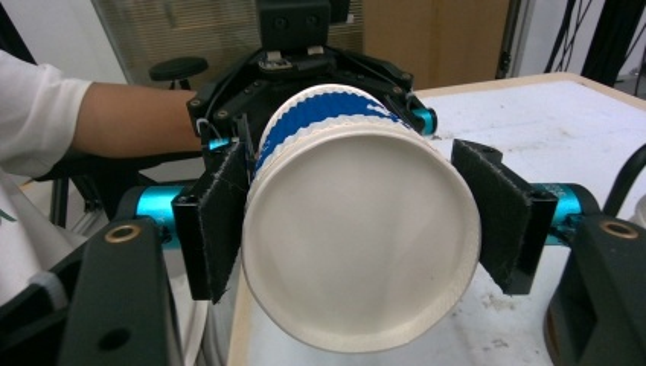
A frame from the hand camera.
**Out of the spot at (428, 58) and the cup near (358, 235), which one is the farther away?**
The spot at (428, 58)

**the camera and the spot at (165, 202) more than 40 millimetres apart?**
Yep

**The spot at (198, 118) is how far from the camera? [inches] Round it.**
7 inches

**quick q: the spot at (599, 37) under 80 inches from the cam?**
Yep

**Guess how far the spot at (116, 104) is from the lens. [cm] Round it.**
37 centimetres

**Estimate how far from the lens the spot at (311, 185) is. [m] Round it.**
0.07 metres

